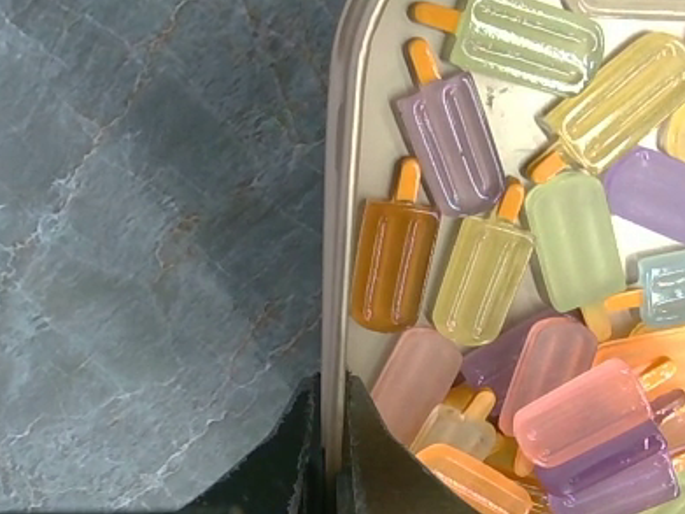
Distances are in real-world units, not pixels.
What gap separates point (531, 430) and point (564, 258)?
3.7 cm

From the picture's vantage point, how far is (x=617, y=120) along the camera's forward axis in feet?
0.452

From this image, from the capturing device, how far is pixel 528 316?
0.482 feet

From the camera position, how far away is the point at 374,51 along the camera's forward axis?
0.137 meters

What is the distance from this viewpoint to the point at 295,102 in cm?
14.4

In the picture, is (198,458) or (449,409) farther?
(198,458)

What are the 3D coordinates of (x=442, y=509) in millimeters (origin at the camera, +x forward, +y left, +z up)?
(79, -12, -30)

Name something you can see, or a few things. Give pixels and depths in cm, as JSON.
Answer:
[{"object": "candies", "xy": [594, 234], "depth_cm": 14.3}]

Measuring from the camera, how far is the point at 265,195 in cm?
15.0

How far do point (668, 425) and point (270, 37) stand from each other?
118 mm

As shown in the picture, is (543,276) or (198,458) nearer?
(543,276)

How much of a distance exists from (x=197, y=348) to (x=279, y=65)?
0.220 ft

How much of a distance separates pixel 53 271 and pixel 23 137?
0.098 feet

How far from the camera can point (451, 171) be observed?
0.141 meters

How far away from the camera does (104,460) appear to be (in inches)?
6.77

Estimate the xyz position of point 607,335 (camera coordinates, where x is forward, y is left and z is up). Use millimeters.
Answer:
(146, -57, -17)

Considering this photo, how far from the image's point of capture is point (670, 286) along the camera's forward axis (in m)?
0.145
